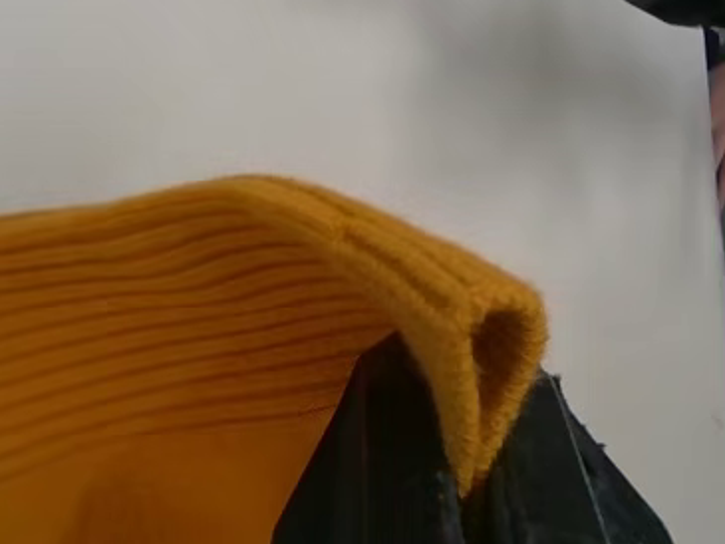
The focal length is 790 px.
which one is more distant the spot at pixel (x=275, y=364) or the cuff @ (x=461, y=320)
The spot at pixel (x=275, y=364).

which one is more distant the spot at pixel (x=300, y=515) or the spot at pixel (x=108, y=487)
The spot at pixel (x=108, y=487).

which one is more distant the spot at pixel (x=435, y=372) or the spot at pixel (x=314, y=20)
The spot at pixel (x=314, y=20).

which one is more distant the spot at pixel (x=580, y=175) or the spot at pixel (x=443, y=189)
The spot at pixel (x=580, y=175).

Could you tell me how far apart the spot at pixel (x=275, y=364) and the spot at pixel (x=580, y=175) really are? I need it in inches. No need to be exact.
Approx. 8 in.

Could you tell me how far apart the spot at pixel (x=108, y=487) and the cuff @ (x=461, y=320) really are? I need it in inches. No need to be exact.
Approx. 3 in.

